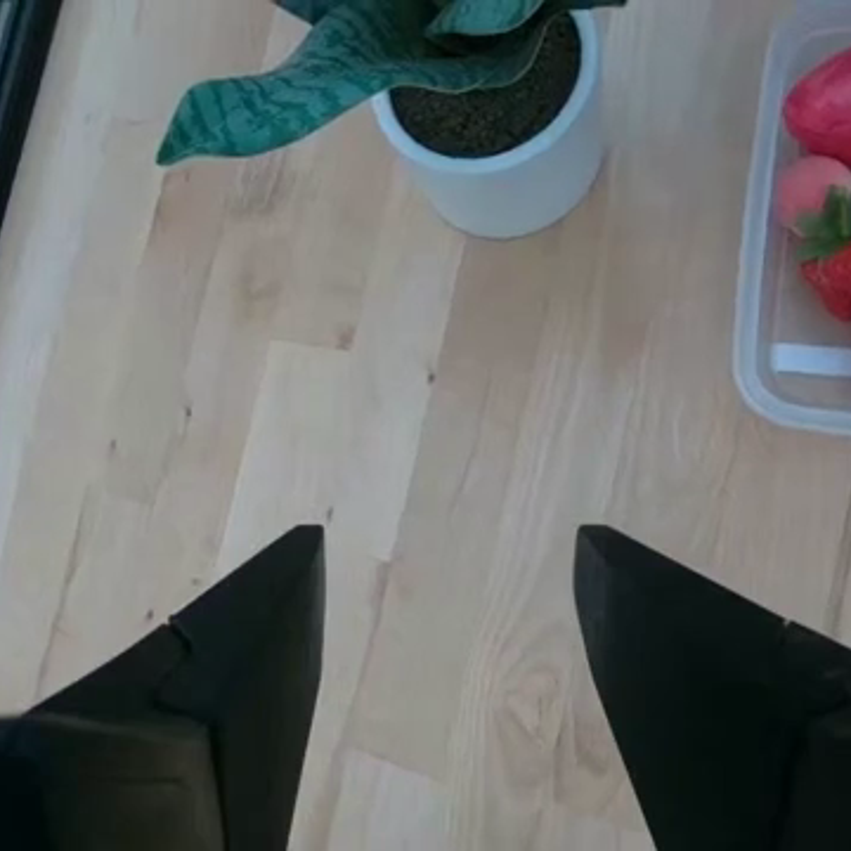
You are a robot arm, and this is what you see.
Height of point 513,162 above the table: 2.8 inches.
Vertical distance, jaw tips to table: 10.0 inches.
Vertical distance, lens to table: 14.3 inches.
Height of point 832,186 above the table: 1.2 inches.
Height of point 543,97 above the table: 2.7 inches.
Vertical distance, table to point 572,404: 0.0 inches.
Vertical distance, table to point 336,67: 6.7 inches.
